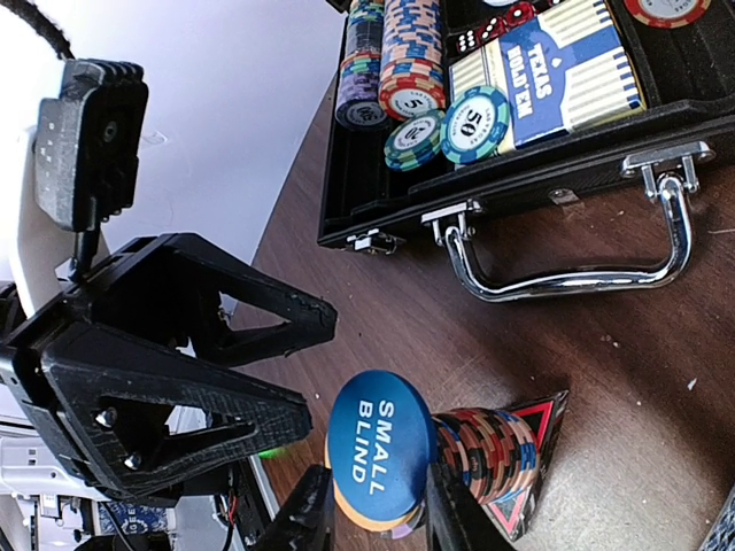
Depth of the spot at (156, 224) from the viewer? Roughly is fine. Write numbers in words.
Four hundred eleven millimetres
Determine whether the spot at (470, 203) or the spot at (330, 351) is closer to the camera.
The spot at (470, 203)
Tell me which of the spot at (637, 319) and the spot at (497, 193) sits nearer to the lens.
The spot at (637, 319)
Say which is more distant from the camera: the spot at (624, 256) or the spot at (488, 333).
The spot at (488, 333)
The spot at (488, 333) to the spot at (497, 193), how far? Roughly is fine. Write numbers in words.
Sixty-five millimetres
